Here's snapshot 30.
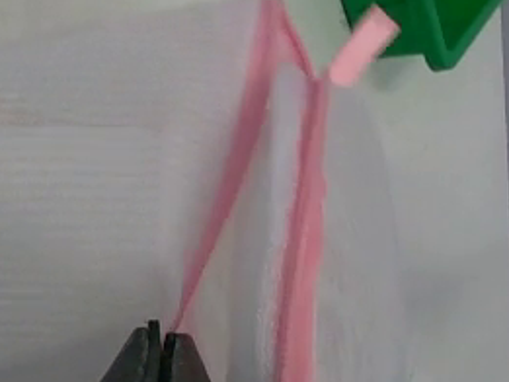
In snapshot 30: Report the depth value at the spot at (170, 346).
Around 13.0 centimetres
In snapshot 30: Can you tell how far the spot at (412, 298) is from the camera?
Around 57.7 centimetres
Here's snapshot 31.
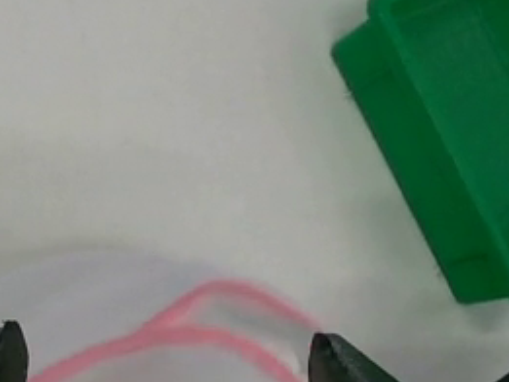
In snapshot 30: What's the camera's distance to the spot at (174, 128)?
Around 19.1 centimetres
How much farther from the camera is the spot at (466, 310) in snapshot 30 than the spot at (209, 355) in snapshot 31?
24.0 centimetres
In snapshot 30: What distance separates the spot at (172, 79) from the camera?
Around 19.9 centimetres
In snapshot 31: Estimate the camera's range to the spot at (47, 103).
Around 40.8 centimetres
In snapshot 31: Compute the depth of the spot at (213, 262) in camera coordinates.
Around 44.7 centimetres
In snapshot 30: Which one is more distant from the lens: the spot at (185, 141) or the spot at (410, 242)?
The spot at (410, 242)
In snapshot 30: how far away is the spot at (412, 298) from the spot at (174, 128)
Around 42.1 centimetres
